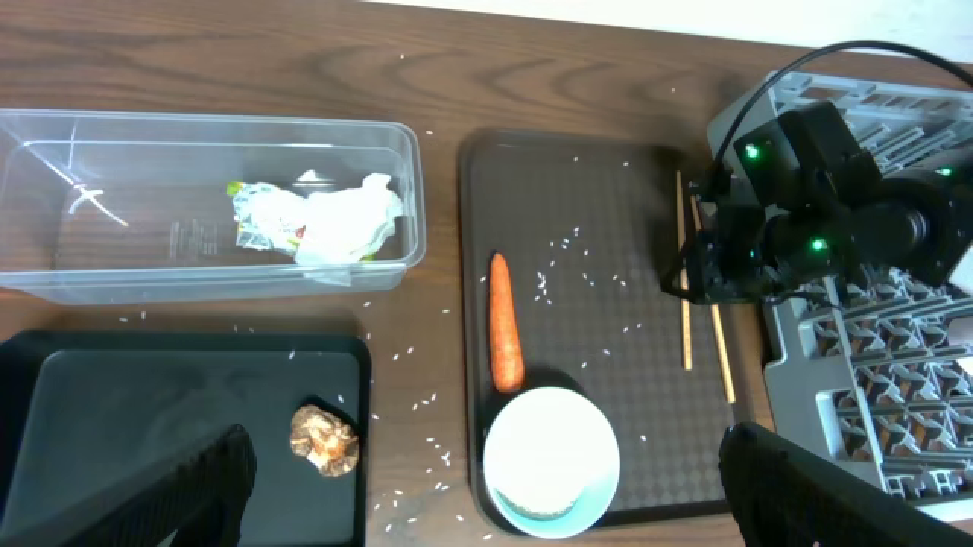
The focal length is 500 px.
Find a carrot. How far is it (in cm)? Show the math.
Position in the image: (505, 339)
Edge pixels: (500, 254), (509, 390)
Size in the image = sqrt((509 - 500)**2 + (390 - 254)**2) = 136 px
Actual size ~ 13.4 cm
Depth = focal length * actual size / size in the image = 500 * 13.4 / 136 = 49.3 cm
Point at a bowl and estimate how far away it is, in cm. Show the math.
Position in the image: (552, 464)
Edge pixels: (484, 463), (619, 463)
Size in the image = 619 - 484 = 135 px
Actual size ~ 11.9 cm
Depth = focal length * actual size / size in the image = 500 * 11.9 / 135 = 44.1 cm
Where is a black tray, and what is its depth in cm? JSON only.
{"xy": [113, 395], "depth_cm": 39.8}
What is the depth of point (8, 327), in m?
0.40
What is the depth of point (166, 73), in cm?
49.7
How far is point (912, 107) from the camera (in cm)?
63.0
